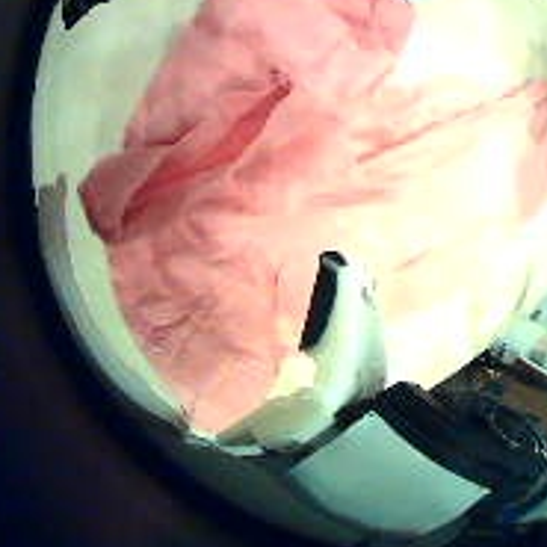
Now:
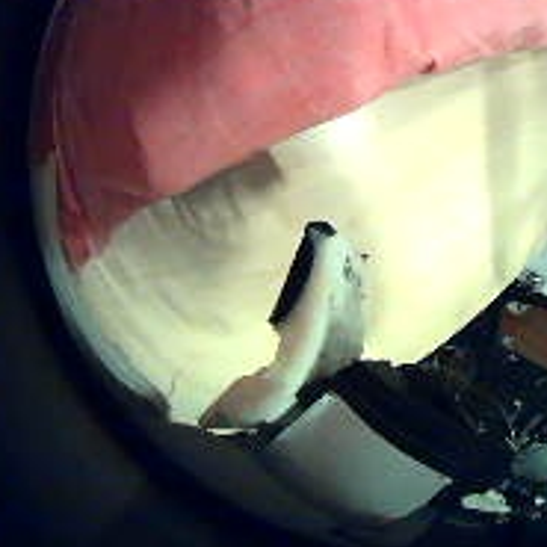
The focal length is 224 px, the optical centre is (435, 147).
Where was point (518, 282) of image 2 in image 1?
[488, 351]
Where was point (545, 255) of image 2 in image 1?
[512, 331]
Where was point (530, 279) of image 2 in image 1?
[501, 347]
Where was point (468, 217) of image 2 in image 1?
[460, 315]
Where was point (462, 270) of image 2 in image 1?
[453, 341]
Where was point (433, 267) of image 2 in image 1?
[438, 340]
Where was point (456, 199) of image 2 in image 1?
[456, 309]
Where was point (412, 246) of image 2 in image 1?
[431, 331]
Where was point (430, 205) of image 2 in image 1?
[443, 313]
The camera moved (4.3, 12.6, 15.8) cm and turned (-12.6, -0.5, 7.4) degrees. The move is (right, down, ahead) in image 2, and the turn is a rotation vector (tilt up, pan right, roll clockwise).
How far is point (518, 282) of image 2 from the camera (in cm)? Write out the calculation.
In image 1: (488, 351)
Lens distortion: too large to triangulate
Depth by eye ≈ 42.4 cm
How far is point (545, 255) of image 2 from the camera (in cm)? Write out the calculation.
In image 1: (512, 331)
Lens distortion: too large to triangulate
Depth by eye ≈ 38.4 cm
